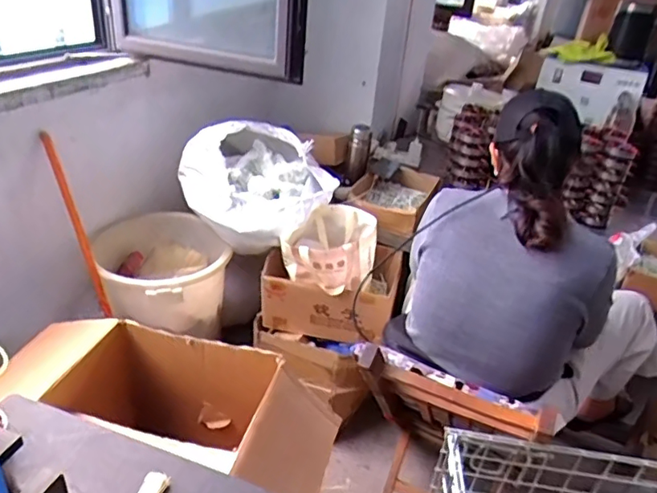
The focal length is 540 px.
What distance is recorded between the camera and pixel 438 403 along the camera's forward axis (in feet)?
3.18

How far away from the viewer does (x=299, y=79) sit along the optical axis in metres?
1.46

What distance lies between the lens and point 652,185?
174.7cm

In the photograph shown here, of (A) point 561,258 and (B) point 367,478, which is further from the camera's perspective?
(B) point 367,478

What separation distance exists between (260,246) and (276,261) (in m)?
0.06

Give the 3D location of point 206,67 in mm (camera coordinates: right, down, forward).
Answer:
(-362, -532, 1595)

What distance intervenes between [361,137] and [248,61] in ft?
1.34

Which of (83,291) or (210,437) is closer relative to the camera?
(210,437)

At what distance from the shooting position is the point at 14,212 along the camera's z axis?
1.32 m

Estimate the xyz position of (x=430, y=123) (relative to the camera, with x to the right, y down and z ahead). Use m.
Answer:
(0.435, -0.528, 2.293)

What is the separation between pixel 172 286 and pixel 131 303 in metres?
0.12

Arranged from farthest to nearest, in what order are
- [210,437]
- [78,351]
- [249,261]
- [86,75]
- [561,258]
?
[249,261] > [86,75] > [210,437] > [78,351] > [561,258]

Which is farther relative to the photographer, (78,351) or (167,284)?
(167,284)

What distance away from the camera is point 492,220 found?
0.99 metres

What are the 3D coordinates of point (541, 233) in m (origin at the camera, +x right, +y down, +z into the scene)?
(0.362, -0.022, 0.909)

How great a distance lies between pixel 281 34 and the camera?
1.38 meters

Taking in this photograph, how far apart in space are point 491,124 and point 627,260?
24.93 inches

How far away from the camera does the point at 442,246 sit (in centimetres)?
104.9

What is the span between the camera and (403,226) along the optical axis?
1.50m

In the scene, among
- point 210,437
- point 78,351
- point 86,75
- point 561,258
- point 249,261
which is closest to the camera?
point 561,258

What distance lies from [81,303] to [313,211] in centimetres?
70.1

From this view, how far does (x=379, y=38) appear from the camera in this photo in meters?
2.01

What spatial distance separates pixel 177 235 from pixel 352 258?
2.135 feet
